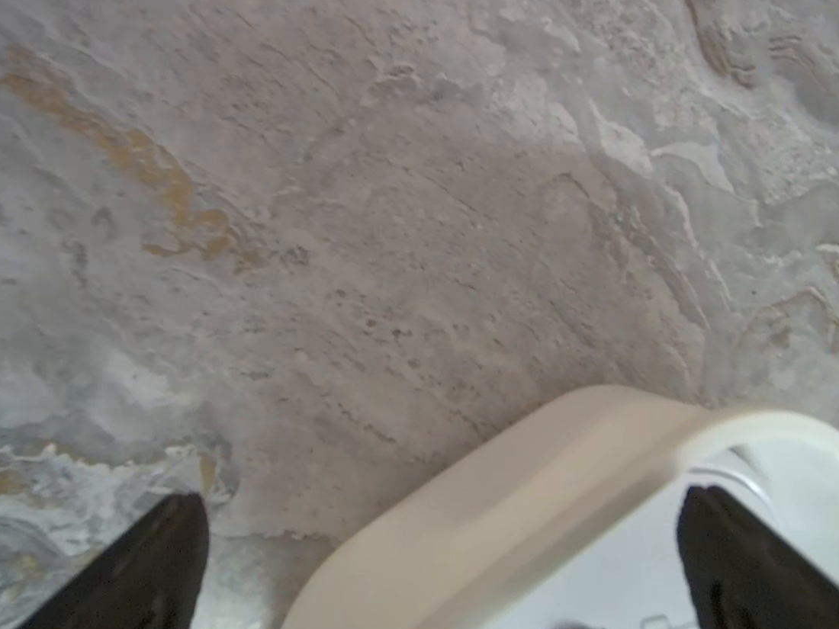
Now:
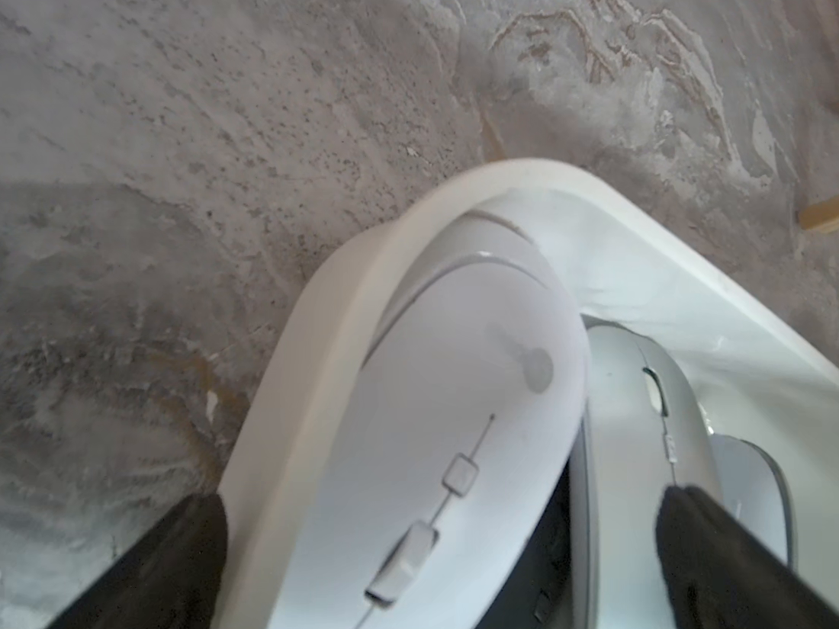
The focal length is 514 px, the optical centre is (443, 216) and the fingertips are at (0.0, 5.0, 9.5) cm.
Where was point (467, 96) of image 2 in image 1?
[712, 400]
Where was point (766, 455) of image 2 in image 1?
out of view
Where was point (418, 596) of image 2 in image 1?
out of view
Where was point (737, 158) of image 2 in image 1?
out of view
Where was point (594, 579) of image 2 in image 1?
out of view
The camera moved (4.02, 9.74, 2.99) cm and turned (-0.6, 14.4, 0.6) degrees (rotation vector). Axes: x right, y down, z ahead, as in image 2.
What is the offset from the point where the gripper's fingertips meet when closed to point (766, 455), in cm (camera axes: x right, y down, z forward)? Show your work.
Same point in image 1: out of view, so can't triangulate
Depth ≈ 20.8 cm
Right of the camera ≈ 13.1 cm
Down from the camera ≈ 9.1 cm
From the fingertips = (right, down, depth) - fingertips = (13.1, 9.1, 20.8) - (0.0, 5.0, 9.5) = (13.1, 4.1, 11.3) cm
Would closing now pinch that exact spot? no
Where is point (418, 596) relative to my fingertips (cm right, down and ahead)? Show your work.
Same point in image 1: out of view, so can't triangulate
Depth ≈ 10.1 cm
Right of the camera ≈ -0.5 cm
Down from the camera ≈ 7.0 cm
From the fingertips = (right, down, depth) - fingertips = (-0.5, 7.0, 10.1) - (0.0, 5.0, 9.5) = (-0.5, 2.0, 0.6) cm
Would closing now pinch that exact spot? no
